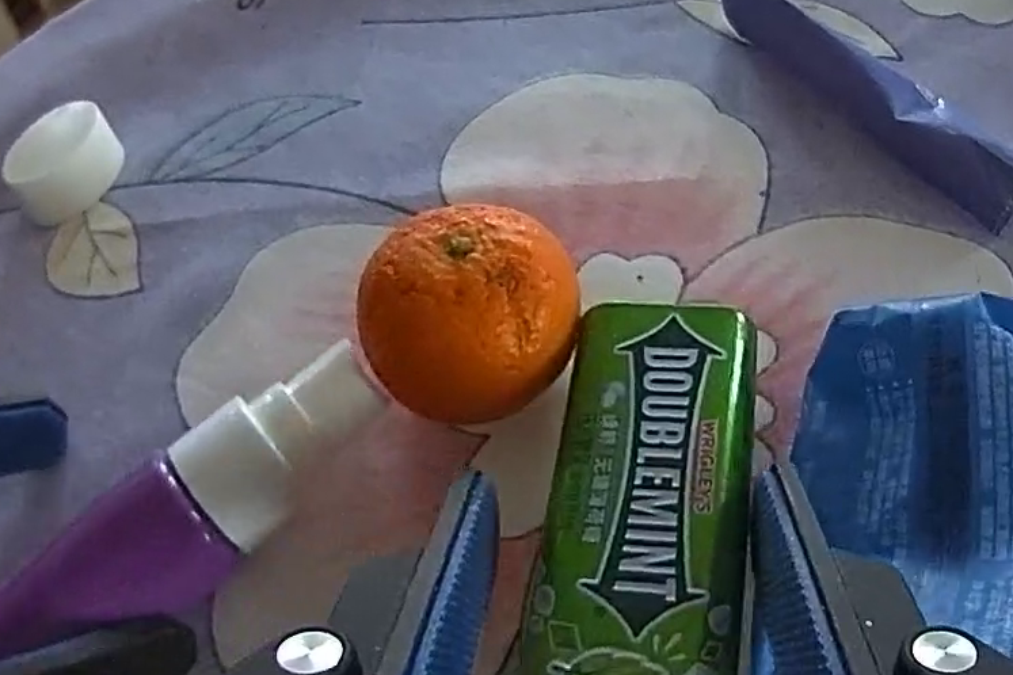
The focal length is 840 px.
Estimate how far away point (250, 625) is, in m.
0.12
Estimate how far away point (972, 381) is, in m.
0.12
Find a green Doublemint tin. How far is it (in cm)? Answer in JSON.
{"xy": [638, 540], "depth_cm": 10.9}
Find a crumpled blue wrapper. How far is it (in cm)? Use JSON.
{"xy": [977, 472], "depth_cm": 11.2}
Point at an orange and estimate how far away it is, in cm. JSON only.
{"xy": [471, 313], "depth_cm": 13.1}
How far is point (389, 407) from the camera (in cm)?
15.0
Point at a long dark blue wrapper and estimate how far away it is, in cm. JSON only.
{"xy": [882, 99], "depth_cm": 17.6}
